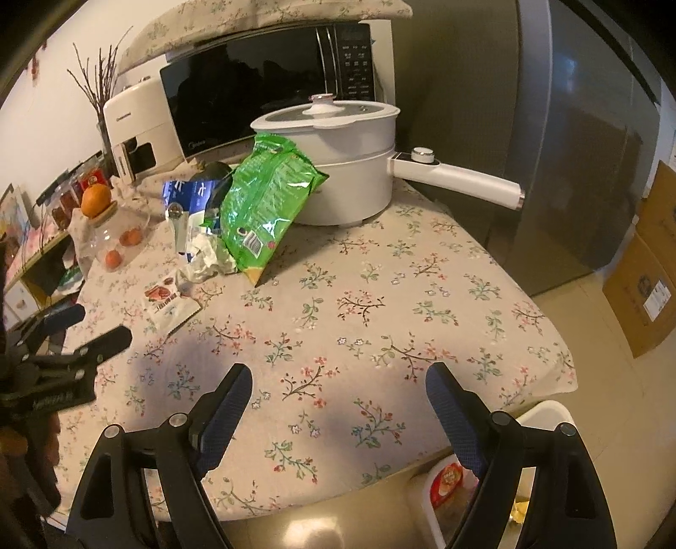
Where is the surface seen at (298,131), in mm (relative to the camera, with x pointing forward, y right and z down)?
(272, -51, -206)

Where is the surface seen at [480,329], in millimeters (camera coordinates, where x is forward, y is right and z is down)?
(261, 159, 36)

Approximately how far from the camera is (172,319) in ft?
0.967

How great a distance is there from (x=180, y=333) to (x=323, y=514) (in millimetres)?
422

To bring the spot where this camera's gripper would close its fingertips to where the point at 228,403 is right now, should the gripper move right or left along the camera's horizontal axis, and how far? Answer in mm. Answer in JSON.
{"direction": "left", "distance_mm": 43}

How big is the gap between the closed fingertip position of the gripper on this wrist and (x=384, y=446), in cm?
11.9

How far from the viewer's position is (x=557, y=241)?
0.446 m

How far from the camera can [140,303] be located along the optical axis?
13.30 inches

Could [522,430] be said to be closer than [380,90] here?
Yes

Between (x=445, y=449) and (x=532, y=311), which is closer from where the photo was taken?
(x=445, y=449)

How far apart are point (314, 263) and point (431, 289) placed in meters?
0.159

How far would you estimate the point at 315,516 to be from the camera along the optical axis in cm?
37.1

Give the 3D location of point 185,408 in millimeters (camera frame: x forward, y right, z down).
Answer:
(228, -167, 120)

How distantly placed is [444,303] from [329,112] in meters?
0.317

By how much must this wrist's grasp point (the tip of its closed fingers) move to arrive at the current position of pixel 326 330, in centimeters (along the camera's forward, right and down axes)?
(15.2, -1.5, 0.0)

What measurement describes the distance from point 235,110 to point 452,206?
56.0cm

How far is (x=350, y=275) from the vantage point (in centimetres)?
33.3

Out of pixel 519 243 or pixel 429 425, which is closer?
pixel 429 425

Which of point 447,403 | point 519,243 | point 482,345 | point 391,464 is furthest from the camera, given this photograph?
point 519,243

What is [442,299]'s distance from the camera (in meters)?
0.295

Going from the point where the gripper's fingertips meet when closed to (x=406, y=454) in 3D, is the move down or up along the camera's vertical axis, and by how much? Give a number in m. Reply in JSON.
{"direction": "down", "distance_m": 0.099}

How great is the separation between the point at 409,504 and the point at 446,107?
861 mm

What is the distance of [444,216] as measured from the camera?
41.0 cm

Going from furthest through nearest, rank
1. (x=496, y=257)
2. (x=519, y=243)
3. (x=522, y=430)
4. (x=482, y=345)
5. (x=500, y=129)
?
(x=496, y=257) > (x=519, y=243) > (x=500, y=129) > (x=482, y=345) > (x=522, y=430)

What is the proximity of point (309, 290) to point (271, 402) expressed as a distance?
0.145 metres

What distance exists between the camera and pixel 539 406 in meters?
0.231

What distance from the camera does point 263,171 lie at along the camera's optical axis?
28.9cm
